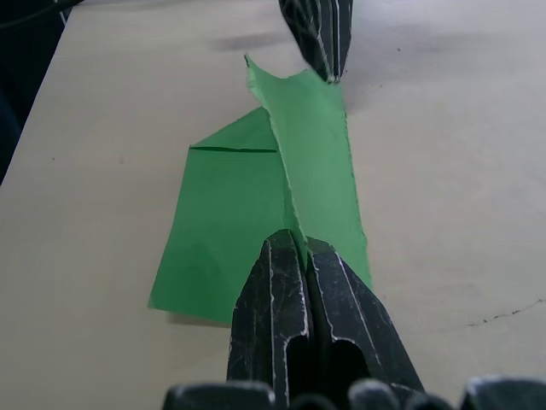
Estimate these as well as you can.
How far away does the point at (468, 205) sit from the point where this was shot?
Options: 0.134 metres | 0.349 metres | 0.217 metres
=> 0.134 metres
Distance, the point at (22, 143) to the point at (380, 122)?
Options: 0.326 metres | 0.177 metres
=> 0.177 metres
what is distance of the point at (22, 143) to the camera
Options: 0.165 metres | 0.311 metres
=> 0.165 metres
Tell me the distance from the camera to the point at (175, 133).
Options: 0.298 metres | 0.533 metres | 0.093 metres | 0.167 metres
=> 0.167 metres
Report the depth value at the point at (20, 213).
Options: 0.140 metres | 1.186 metres | 0.582 metres | 0.286 metres
=> 0.140 metres
Is the point at (142, 60) set back farther from the camera than the point at (380, 122)?
Options: Yes | No
=> Yes
depth of the point at (478, 344)
Options: 0.060 metres | 0.034 metres | 0.185 metres | 0.105 metres
=> 0.105 metres
